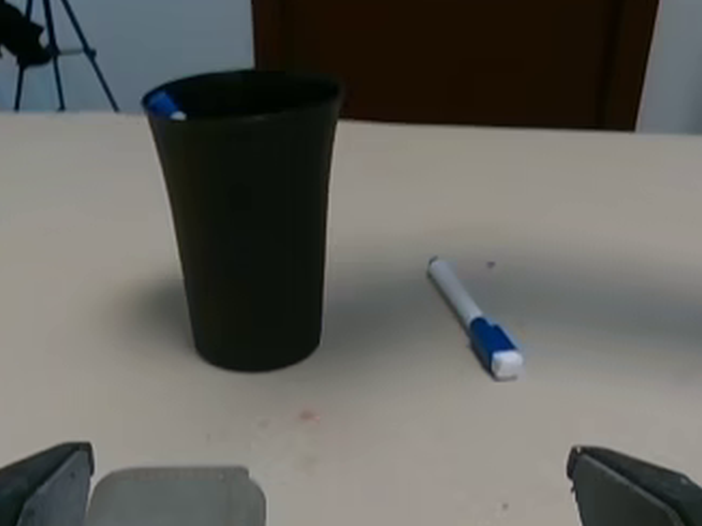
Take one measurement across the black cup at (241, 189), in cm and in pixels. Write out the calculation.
Physical span ≈ 13.1 cm
Opposite edges: (241, 71), (241, 370)
Apparent span = 370 − 71 = 299 px
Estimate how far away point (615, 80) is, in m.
1.875
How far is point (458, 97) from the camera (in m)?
1.985
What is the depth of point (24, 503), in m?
0.096
